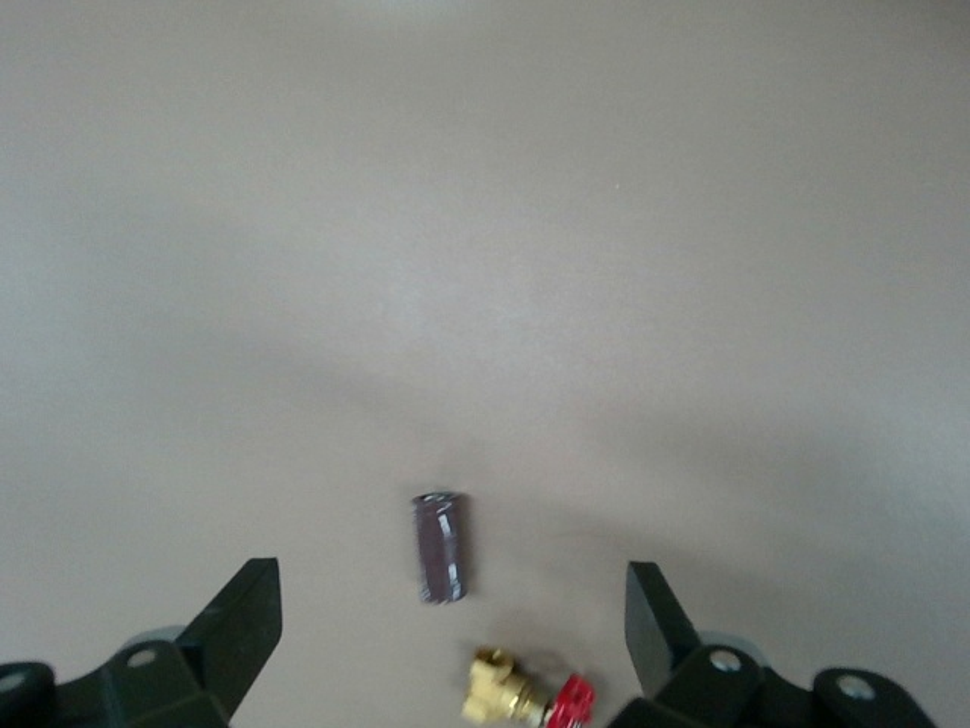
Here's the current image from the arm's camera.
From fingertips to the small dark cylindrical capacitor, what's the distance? About 18.9 cm.
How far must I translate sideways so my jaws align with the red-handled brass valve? Right: 3.5 cm.
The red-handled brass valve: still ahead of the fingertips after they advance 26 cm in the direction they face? No.
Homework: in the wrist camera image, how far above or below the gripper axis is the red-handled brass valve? Down: 14.1 cm.
